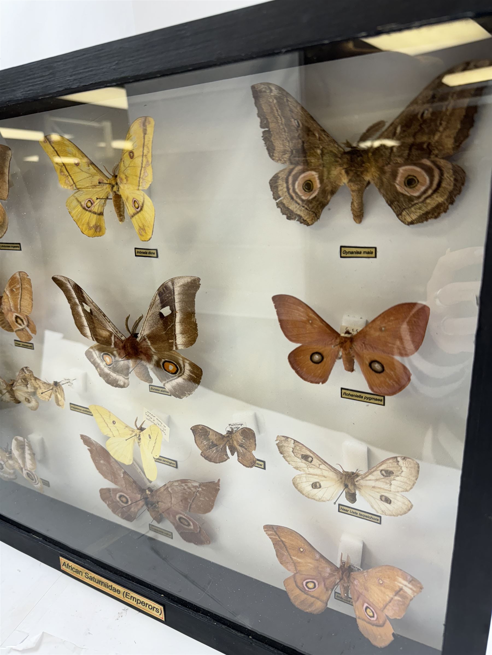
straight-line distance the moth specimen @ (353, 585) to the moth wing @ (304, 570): 32 millimeters
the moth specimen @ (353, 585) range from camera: 359 millimeters
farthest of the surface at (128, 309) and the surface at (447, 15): The surface at (128, 309)
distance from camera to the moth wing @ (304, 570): 376 millimeters
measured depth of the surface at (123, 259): 384 millimeters
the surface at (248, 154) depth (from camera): 322 millimeters
